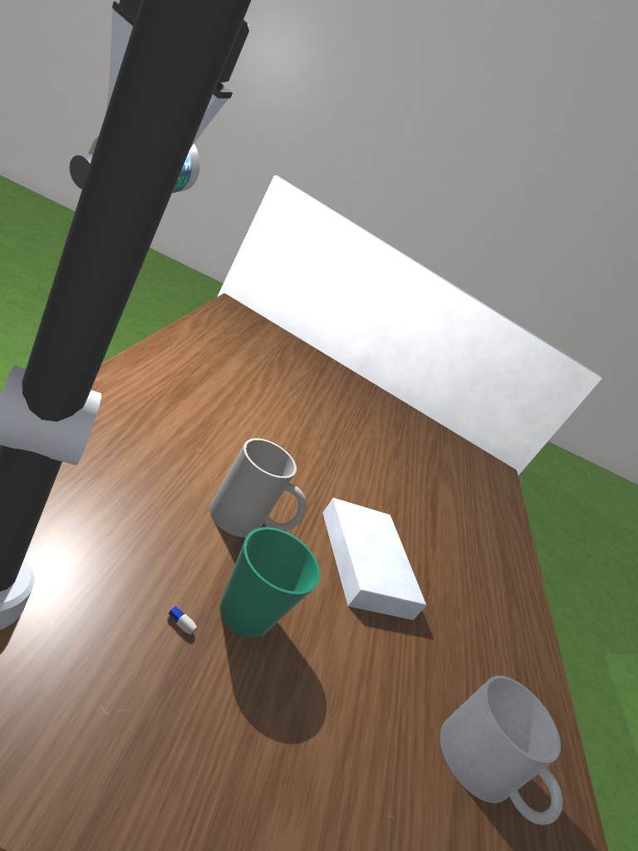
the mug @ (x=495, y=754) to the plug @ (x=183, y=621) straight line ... 31.9 cm
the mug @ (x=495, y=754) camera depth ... 55.4 cm
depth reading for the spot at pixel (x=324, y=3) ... 274.1 cm
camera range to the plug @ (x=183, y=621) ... 55.4 cm
